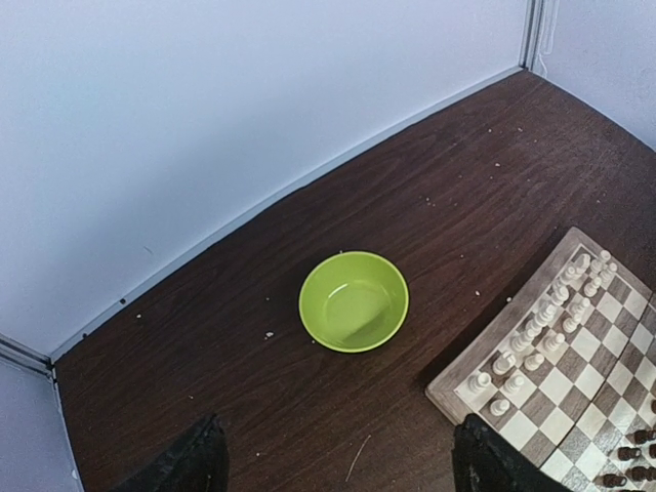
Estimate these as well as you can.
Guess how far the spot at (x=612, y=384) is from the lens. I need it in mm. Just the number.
270
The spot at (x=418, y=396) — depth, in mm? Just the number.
336
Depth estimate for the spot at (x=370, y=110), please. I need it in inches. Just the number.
20.9
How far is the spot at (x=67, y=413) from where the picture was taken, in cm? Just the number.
37.6
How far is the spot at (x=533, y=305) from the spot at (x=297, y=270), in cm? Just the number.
29.0
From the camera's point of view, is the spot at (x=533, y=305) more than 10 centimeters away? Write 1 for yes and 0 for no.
1
